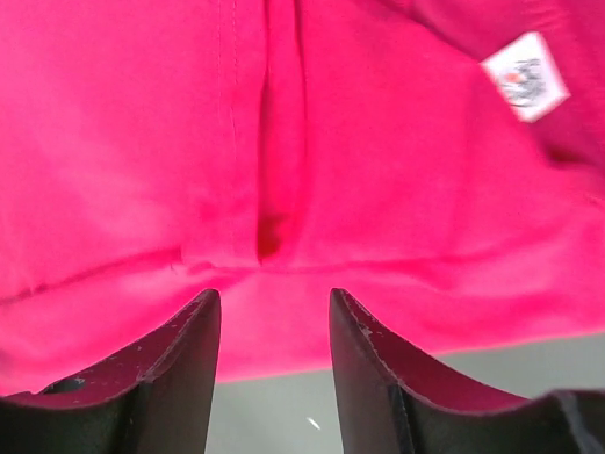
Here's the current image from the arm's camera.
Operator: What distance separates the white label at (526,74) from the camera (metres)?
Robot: 0.159
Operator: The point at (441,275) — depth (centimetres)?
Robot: 20.5
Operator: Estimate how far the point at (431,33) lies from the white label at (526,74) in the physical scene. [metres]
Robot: 0.036
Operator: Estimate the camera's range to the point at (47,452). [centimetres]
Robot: 4.3
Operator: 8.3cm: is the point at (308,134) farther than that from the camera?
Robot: yep
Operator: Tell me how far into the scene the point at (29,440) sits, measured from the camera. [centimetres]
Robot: 4.0
